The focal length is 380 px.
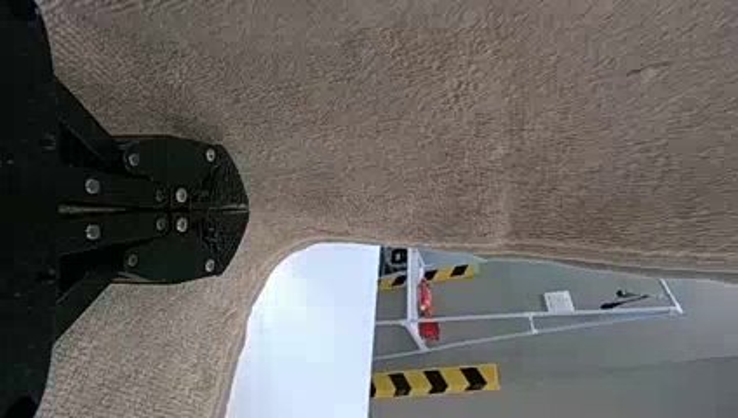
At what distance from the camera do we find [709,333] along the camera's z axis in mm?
1584

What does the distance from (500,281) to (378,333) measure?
75.2 cm

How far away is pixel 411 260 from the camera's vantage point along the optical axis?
201.6 centimetres

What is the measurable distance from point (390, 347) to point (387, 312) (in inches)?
9.42

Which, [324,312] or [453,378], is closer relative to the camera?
[324,312]

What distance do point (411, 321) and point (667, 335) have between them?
1.112 meters

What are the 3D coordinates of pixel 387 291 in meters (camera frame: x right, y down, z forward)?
(0.078, 0.527, 2.365)

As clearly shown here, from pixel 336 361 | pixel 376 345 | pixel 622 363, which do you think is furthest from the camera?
pixel 376 345

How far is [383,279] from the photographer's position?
2431mm

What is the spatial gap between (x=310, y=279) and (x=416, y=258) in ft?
5.949

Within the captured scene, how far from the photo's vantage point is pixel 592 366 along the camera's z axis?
1.669 m

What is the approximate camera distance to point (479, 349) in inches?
74.03

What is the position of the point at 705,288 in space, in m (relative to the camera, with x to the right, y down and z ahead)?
(1.500, 0.366, 1.698)

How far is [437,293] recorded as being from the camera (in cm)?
225.4

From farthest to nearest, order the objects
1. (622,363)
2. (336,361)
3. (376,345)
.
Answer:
(376,345)
(622,363)
(336,361)

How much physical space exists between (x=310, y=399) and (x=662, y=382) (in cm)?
205.1

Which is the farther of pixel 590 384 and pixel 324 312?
pixel 590 384

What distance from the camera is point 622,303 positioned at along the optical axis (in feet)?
5.813

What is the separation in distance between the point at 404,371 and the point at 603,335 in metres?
0.967

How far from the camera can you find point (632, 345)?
165.9 centimetres

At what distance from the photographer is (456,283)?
88.54 inches

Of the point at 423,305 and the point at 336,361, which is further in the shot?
the point at 423,305

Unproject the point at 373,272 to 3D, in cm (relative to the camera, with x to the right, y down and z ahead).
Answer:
(-0.2, 8.1, 46.9)
